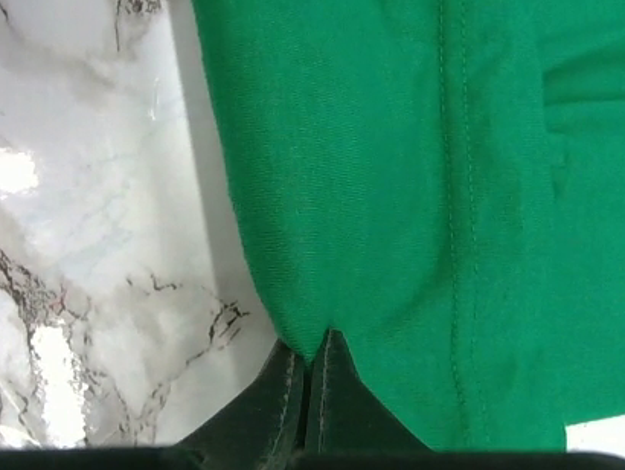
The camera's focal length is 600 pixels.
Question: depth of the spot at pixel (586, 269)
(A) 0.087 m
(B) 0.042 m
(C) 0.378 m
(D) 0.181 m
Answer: D

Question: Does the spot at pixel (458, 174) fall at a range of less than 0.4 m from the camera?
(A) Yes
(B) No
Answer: A

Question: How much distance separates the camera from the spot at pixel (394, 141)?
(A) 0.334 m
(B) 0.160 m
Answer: B

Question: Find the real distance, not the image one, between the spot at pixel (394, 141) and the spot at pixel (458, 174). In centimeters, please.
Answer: 2.2 cm

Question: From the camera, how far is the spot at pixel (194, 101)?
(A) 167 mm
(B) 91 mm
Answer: A

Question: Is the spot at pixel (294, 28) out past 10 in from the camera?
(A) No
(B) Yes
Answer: A

